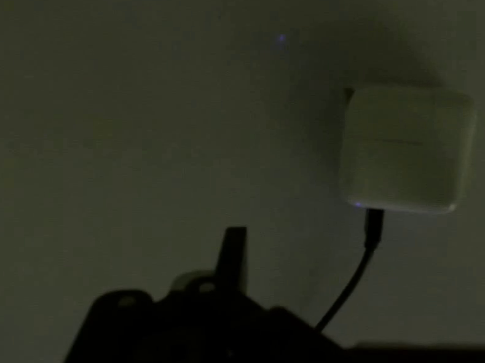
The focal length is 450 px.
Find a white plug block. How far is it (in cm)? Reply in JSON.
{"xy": [408, 123], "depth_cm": 15.6}
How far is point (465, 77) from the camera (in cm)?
18.0
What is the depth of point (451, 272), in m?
0.205
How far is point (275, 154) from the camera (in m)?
0.195
